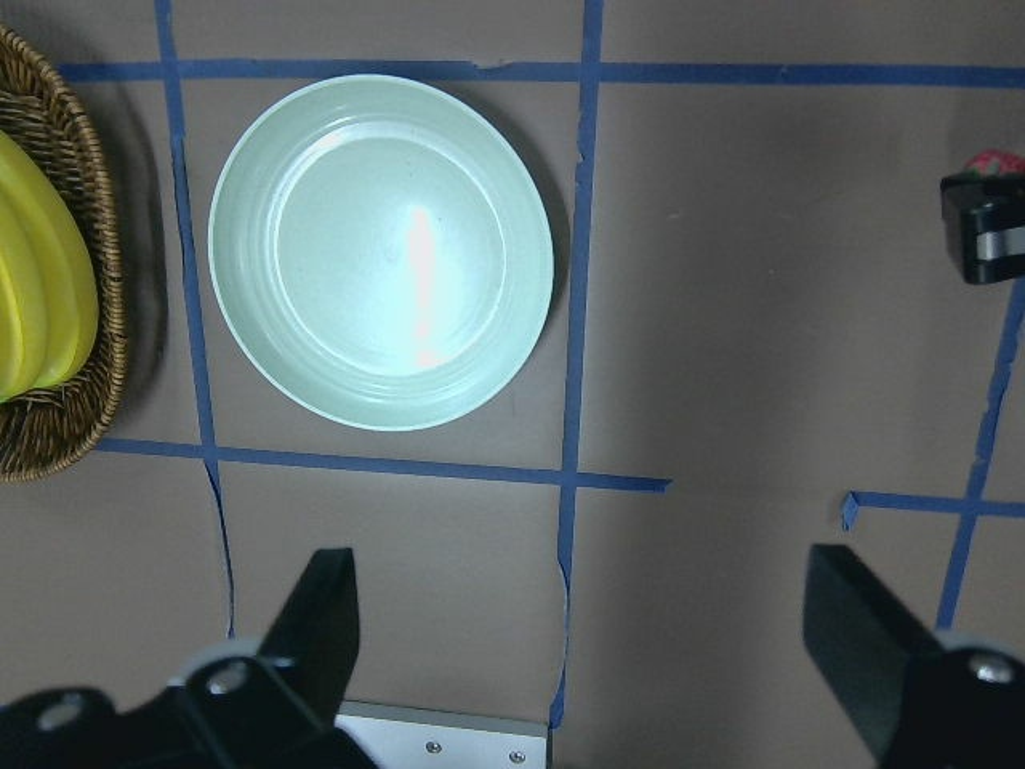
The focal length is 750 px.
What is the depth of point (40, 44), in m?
0.426
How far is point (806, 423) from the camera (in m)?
0.437
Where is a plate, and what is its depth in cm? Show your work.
Location: (381, 239)
Edges: (380, 76), (380, 428)
Size in the image = 428 - 76 = 352 px
Actual size ≈ 19.6 cm
Depth = focal length · actual size / size in the image = 750 · 19.6 / 352 = 41.8 cm
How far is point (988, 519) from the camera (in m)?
0.442
